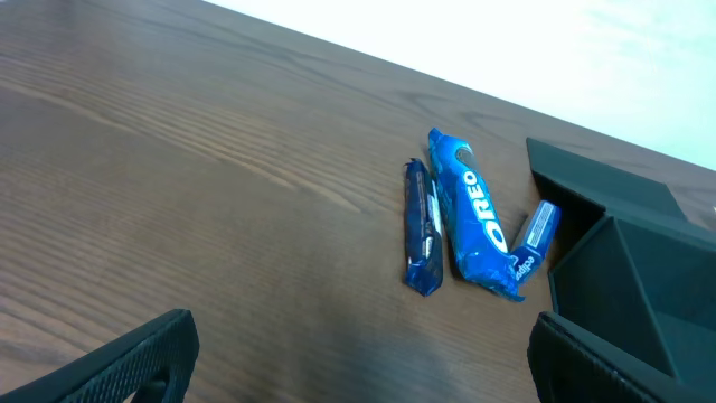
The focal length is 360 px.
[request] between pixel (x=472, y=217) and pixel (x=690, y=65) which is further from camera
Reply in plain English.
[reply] Pixel (x=690, y=65) is the farther one.
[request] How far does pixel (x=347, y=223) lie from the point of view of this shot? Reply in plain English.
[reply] Somewhere near 31 cm.
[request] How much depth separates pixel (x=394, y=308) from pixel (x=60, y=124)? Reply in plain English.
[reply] About 6 cm.
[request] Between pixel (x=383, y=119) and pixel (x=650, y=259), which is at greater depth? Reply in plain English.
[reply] Pixel (x=383, y=119) sits farther back.
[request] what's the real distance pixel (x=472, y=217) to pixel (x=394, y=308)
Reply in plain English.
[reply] Around 10 cm, point to point.
